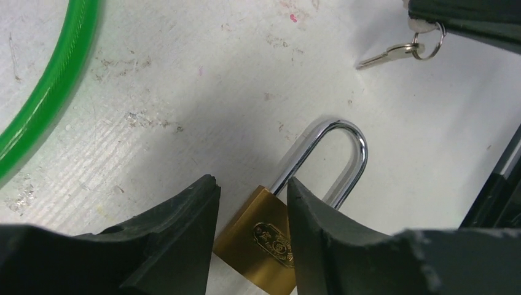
**From the camera's viewpoint, should the brass padlock be moved left or right to close the sideways gap to the thin key at (399, 51)?
[A] left
[B] right**
[B] right

**If the thin key at (399, 51) got shoved toward the brass padlock, would it move to the right from the camera's view?
[A] no
[B] yes**
[A] no

